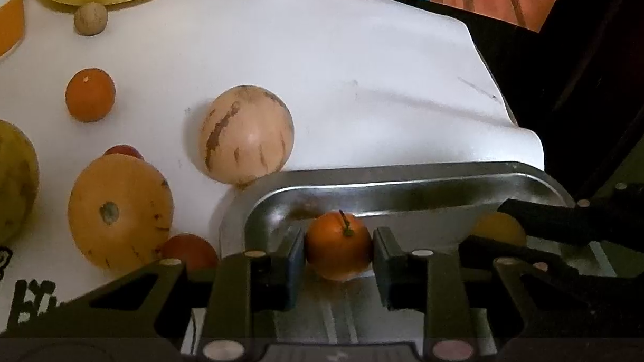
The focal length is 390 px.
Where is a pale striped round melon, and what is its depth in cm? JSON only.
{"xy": [246, 135], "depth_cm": 17.9}
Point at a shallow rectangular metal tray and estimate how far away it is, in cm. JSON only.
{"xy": [388, 186], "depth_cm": 20.1}
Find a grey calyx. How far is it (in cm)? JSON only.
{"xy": [107, 212], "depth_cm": 12.9}
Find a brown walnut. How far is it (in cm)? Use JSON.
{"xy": [91, 18], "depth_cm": 24.9}
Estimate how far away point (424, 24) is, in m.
0.41
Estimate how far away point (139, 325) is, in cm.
6.2
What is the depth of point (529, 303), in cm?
7.1
